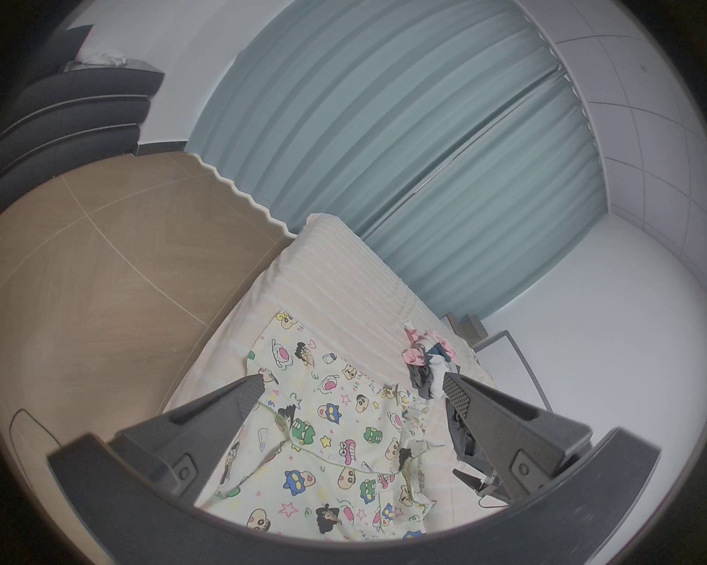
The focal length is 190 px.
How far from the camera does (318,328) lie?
48.1cm

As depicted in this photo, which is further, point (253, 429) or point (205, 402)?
point (253, 429)

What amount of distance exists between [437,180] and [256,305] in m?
1.385

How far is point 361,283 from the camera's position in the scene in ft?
2.724

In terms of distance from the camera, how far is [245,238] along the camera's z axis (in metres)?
1.079

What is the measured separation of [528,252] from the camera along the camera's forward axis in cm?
146.4

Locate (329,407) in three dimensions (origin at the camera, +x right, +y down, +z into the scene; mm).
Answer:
(-48, 257, 349)

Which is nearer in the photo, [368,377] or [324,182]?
[368,377]

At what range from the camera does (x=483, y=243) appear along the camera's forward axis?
145.6 cm

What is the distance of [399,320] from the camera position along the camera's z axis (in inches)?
34.82

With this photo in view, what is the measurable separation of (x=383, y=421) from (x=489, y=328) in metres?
2.056

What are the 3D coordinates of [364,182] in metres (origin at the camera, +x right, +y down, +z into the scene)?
(0.084, -0.707, 1.251)

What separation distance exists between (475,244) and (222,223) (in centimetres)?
192.1

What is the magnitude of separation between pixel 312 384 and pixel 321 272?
0.390 m

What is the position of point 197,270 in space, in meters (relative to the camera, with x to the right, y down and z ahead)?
(-0.705, -0.054, 0.717)

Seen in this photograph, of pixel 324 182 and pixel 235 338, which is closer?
pixel 235 338

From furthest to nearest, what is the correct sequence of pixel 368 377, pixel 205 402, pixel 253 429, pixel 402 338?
pixel 402 338 → pixel 368 377 → pixel 253 429 → pixel 205 402

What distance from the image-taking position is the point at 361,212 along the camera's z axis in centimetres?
137.0

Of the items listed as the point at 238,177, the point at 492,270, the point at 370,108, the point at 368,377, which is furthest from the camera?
the point at 492,270

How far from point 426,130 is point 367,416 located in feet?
5.029

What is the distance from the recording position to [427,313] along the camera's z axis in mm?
1328

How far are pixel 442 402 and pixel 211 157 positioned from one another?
2185 millimetres

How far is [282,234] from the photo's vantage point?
1423mm
